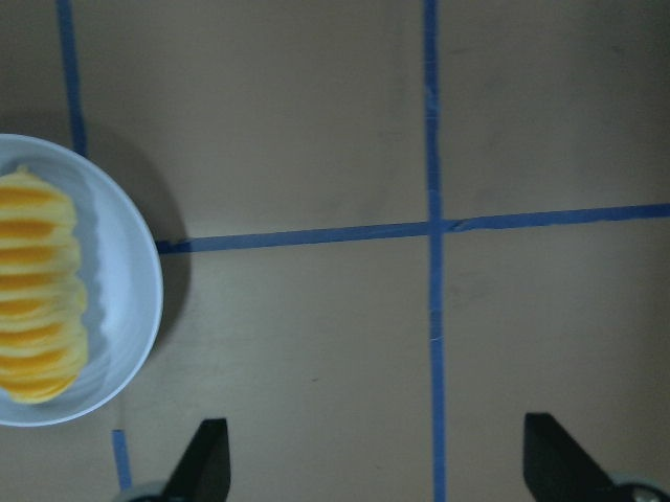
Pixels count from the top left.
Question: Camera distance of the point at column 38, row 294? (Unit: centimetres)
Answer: 31.0

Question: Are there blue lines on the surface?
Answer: Yes, blue lines cross the surface.

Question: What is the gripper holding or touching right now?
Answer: The gripper isn't holding anything.

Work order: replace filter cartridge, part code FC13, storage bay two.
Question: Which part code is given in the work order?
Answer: The part code is FC13.

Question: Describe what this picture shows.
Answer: A pale dish with a ridged yellow and orange item on it sits at the left of a tan surface marked with blue lines, with two dark gripper fingers at the bottom edge.

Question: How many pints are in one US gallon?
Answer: Eight pints

